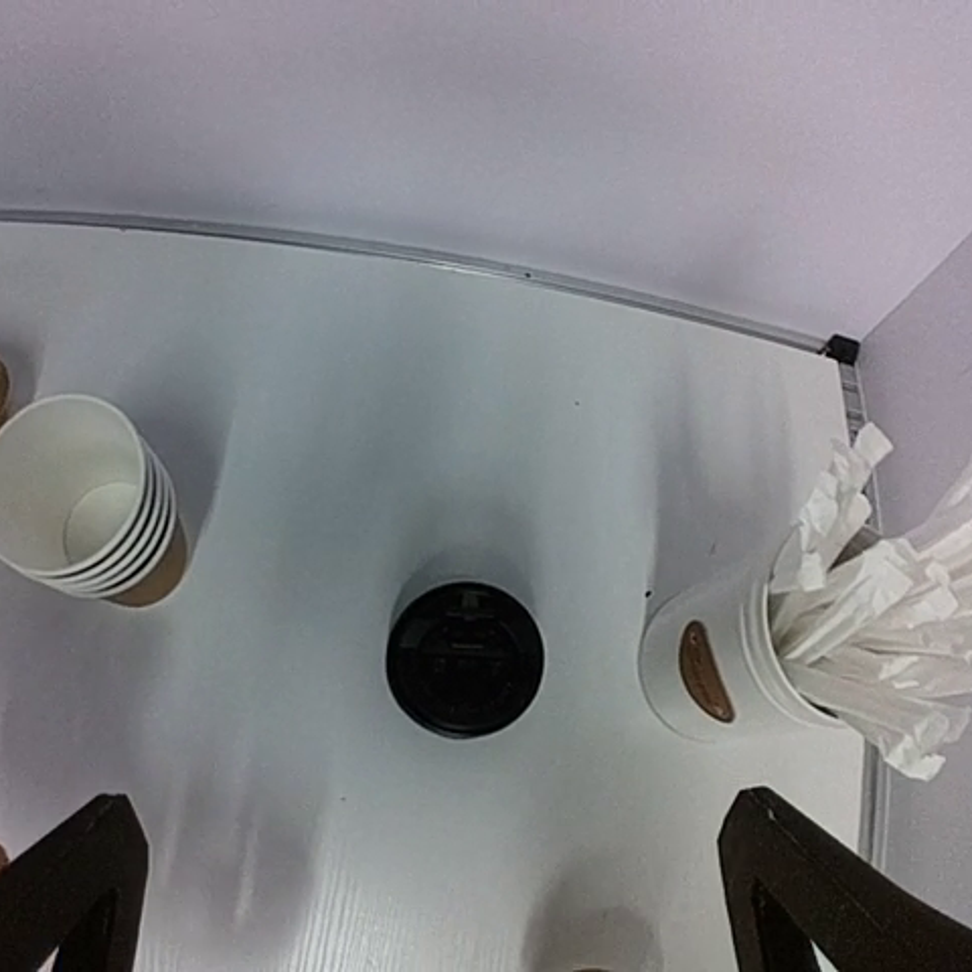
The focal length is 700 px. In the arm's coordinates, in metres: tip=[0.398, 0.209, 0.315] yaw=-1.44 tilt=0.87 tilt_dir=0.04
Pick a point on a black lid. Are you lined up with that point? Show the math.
Black lid: pixel (462, 667)
Going straight down, the gripper lands at: (381, 788)
Offset right in the picture ~ 0.044 m
Offset up in the picture ~ 0.069 m
Picture right, in the arm's axes = (cos(yaw), sin(yaw)) = (cos(-1.44), sin(-1.44)) = (0.130, -0.991)
Picture up, in the arm's axes = (-sin(yaw), cos(yaw)) = (0.991, 0.130)
Move = offset right * picture right + offset up * picture up = 0.044 * (0.130, -0.991) + 0.069 * (0.991, 0.130) = (0.074, -0.035) m
New position = tip + move = (0.398, 0.209) + (0.074, -0.035) = (0.472, 0.174) m
Distance to move = sqrt(0.074**2 + (-0.035)**2) = 0.082 m
Lined up (within 0.02 m)? 0.082 >= 0.02, so no
